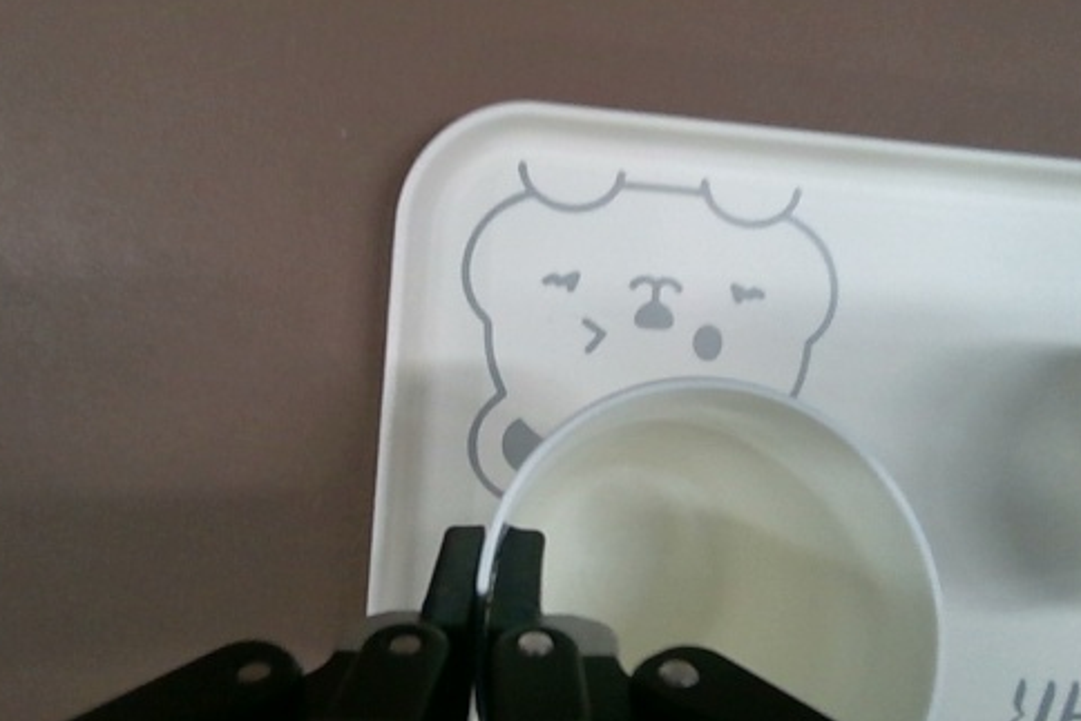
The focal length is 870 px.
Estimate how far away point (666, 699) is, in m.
0.107
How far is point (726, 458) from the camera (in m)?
0.181
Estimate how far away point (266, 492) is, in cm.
22.2
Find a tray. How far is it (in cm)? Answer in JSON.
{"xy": [968, 306], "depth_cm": 24.6}
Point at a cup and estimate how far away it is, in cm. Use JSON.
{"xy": [704, 510], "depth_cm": 19.8}
